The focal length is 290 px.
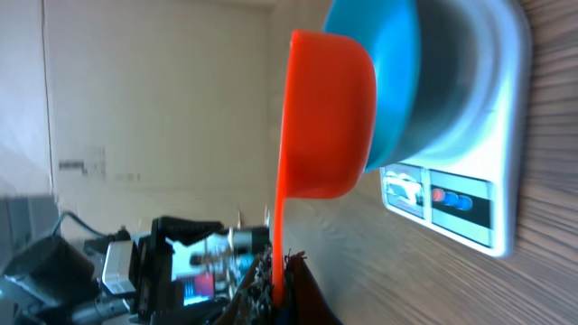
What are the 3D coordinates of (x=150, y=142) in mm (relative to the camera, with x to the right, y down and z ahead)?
(-416, -58, 893)

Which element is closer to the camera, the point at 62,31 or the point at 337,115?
the point at 337,115

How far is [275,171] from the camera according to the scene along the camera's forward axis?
0.908 m

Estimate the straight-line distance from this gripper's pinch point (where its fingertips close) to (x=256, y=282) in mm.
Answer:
24

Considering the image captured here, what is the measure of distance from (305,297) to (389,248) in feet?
1.138

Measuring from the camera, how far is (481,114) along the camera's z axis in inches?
8.48

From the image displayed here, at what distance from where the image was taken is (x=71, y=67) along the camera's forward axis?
79.5cm

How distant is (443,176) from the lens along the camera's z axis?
26.2 cm

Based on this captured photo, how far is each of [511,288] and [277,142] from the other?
70.2 centimetres

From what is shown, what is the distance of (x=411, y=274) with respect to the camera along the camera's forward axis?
33.8cm

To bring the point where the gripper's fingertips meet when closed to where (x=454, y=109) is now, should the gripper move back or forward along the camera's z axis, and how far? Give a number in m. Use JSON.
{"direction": "forward", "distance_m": 0.119}

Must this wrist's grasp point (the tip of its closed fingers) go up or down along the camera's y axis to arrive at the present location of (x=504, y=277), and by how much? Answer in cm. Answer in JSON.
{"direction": "down", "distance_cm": 5.8}

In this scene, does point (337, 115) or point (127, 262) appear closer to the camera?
point (337, 115)

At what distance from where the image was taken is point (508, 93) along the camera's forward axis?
8.00 inches

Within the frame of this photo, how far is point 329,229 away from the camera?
554 millimetres

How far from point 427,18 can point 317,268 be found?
53.8 cm

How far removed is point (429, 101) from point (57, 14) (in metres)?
0.964

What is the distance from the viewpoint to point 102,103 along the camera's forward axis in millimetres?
833

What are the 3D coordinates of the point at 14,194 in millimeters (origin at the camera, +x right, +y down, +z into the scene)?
(-761, 93, 813)

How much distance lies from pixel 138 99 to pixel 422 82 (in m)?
0.867

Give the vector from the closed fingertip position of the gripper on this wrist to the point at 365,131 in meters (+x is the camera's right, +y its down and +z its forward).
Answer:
(0.026, -0.045, 0.000)

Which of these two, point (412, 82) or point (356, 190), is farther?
point (356, 190)

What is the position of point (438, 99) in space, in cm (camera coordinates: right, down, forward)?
(10.1, -4.1, 19.4)

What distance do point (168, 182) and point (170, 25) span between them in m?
0.474

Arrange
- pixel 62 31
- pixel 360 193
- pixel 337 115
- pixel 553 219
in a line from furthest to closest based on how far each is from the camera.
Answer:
pixel 62 31 > pixel 360 193 > pixel 553 219 > pixel 337 115

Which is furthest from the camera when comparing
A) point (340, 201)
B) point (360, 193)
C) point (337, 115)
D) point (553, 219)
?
point (340, 201)

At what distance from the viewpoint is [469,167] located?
235 mm
